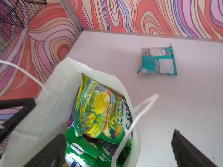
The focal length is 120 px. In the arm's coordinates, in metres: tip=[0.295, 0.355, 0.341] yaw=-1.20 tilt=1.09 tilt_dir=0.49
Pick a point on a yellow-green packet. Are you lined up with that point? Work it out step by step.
Yellow-green packet: pixel (99, 110)
Going straight down, the gripper lands at: (142, 156)
Gap right in the image ≈ -0.068 m
Gap up in the image ≈ 0.067 m
Image right, in the arm's axes = (cos(yaw), sin(yaw)) = (cos(-1.20), sin(-1.20)) = (0.362, -0.932)
Image up, in the arm's axes = (-sin(yaw), cos(yaw)) = (0.932, 0.362)
Move = gap right * image right + gap up * image up = -0.068 * (0.362, -0.932) + 0.067 * (0.932, 0.362) = (0.038, 0.088) m
Goal = tip + move = (0.295, 0.355) + (0.038, 0.088) = (0.333, 0.443) m
Distance to move = sqrt(0.038^2 + 0.088^2) = 0.096 m
Lined up (within 0.02 m)? 0.096 >= 0.02, so no
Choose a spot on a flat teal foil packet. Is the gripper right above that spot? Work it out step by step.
Flat teal foil packet: pixel (157, 61)
Going straight down, the gripper lands at: (142, 156)
Gap right in the image ≈ 0.094 m
Gap up in the image ≈ 0.291 m
Image right, in the arm's axes = (cos(yaw), sin(yaw)) = (cos(-1.20), sin(-1.20)) = (0.362, -0.932)
Image up, in the arm's axes = (-sin(yaw), cos(yaw)) = (0.932, 0.362)
Move = gap right * image right + gap up * image up = 0.094 * (0.362, -0.932) + 0.291 * (0.932, 0.362) = (0.305, 0.018) m
Goal = tip + move = (0.295, 0.355) + (0.305, 0.018) = (0.600, 0.373) m
Distance to move = sqrt(0.305^2 + 0.018^2) = 0.306 m
Lined up (within 0.02 m)? 0.306 >= 0.02, so no
